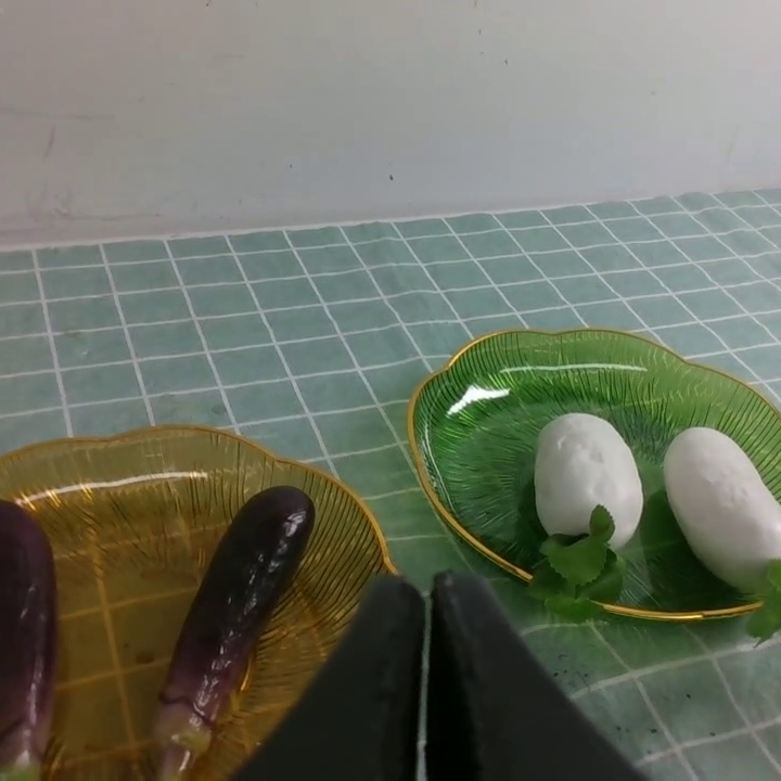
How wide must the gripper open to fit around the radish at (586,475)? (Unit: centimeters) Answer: 5.3 centimeters
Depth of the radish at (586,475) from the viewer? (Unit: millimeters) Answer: 518 millimeters
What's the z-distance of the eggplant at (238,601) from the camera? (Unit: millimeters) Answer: 463 millimeters
